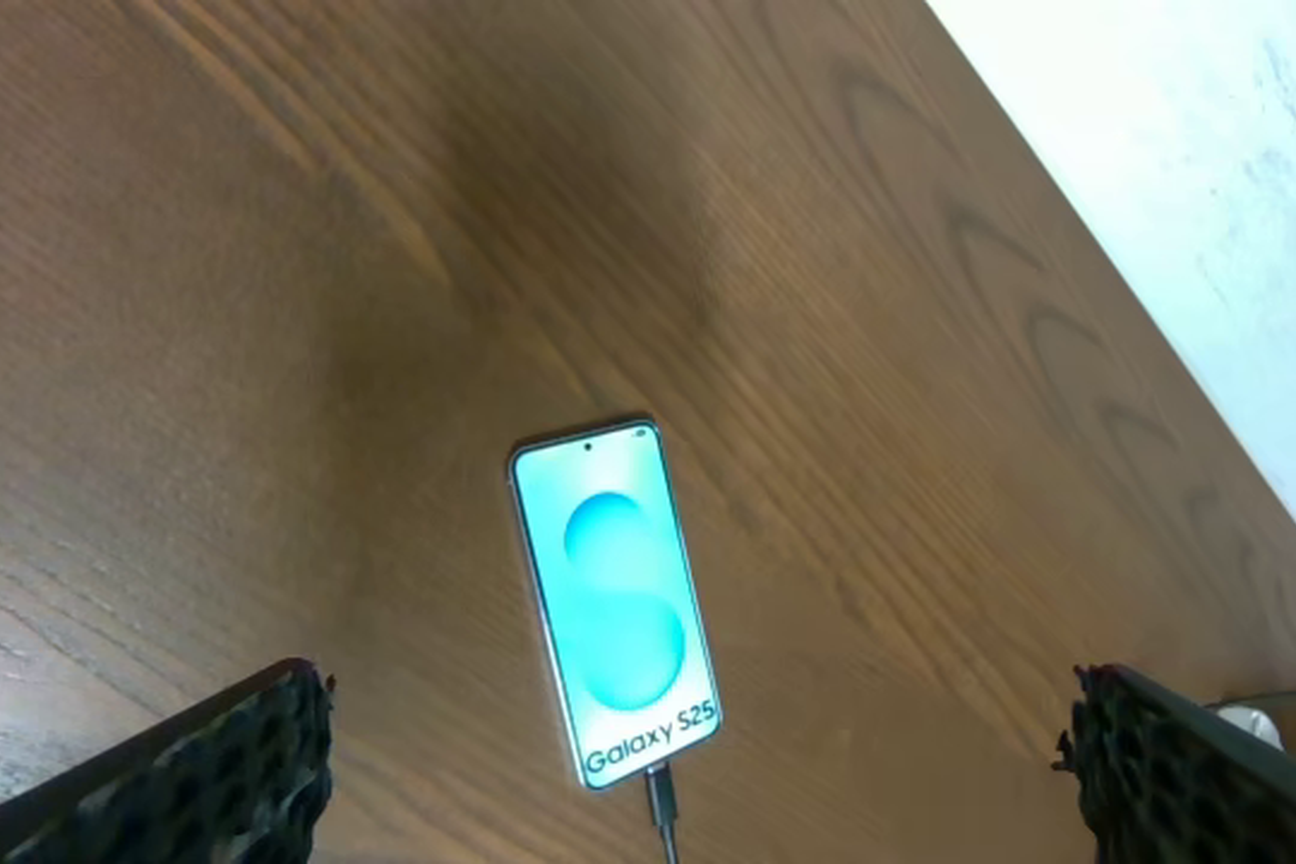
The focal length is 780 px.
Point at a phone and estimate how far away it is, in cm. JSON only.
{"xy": [625, 634], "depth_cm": 33.4}
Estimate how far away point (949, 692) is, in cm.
45.1
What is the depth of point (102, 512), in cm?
24.7
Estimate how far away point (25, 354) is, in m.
0.239
